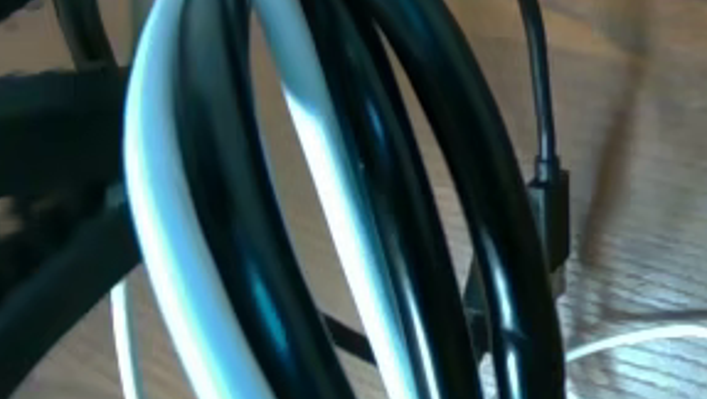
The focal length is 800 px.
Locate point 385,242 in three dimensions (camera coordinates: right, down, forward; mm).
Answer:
(4, 5, 94)

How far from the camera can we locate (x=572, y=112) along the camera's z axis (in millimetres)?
239

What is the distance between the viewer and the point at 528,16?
24.3cm

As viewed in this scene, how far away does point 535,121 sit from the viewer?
0.246 meters

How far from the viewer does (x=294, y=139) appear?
30.1 centimetres

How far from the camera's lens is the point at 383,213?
94 millimetres

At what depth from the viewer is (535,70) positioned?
0.796ft

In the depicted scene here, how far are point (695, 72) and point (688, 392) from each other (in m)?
0.094

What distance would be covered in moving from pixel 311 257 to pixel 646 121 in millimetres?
132

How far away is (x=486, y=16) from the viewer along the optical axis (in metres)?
0.254

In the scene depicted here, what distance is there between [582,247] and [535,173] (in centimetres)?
2.7

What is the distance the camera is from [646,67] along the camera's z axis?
0.224 metres

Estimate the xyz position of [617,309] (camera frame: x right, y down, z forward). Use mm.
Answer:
(80, 33, 234)

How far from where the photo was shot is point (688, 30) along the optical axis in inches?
8.53

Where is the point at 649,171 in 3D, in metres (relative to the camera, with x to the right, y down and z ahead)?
(0.087, -0.009, 0.226)
